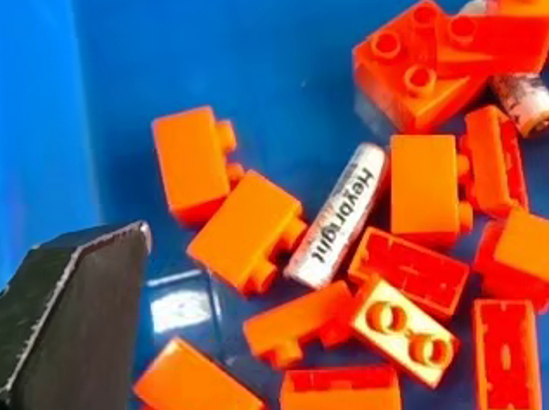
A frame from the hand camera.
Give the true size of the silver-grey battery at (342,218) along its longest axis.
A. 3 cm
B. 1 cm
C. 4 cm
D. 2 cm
C.
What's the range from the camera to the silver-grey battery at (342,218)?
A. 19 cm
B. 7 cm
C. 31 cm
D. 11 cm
A.
